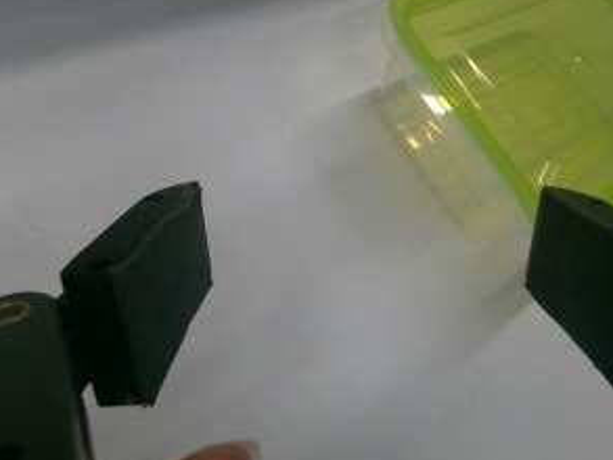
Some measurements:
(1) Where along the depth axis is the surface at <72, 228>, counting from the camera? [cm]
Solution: Depth: 15.1 cm.
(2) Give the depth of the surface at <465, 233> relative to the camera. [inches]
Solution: It's about 7.4 in away.
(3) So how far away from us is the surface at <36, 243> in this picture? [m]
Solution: 0.147 m, roughly.
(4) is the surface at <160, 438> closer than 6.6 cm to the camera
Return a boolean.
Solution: false
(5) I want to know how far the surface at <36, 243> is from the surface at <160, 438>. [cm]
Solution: 7.1 cm or so.
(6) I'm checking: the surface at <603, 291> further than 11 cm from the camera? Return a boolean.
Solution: false
